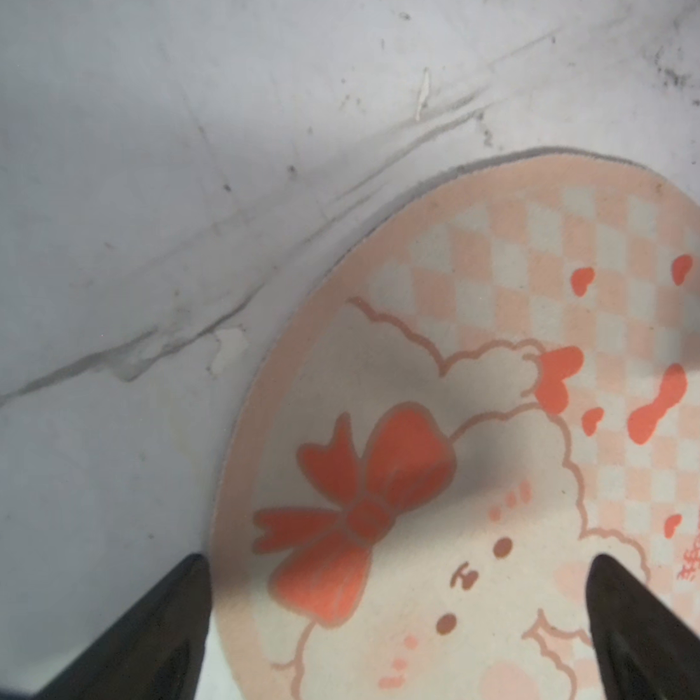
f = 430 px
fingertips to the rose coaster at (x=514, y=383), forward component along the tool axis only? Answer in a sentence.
Measured along the approach axis, the fingertips are short of the rose coaster at (x=514, y=383) by 3.3 centimetres.
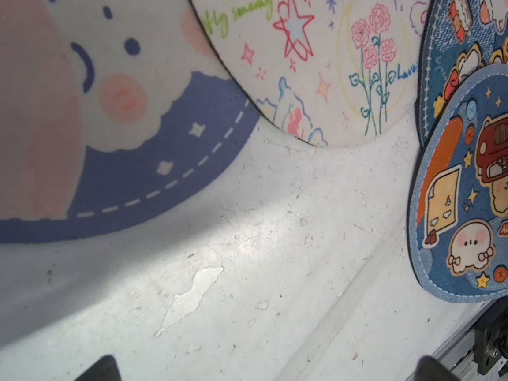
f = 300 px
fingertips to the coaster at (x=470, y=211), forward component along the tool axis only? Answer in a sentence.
Measured along the approach axis, the fingertips are short of the coaster at (x=470, y=211) by 15.6 centimetres.
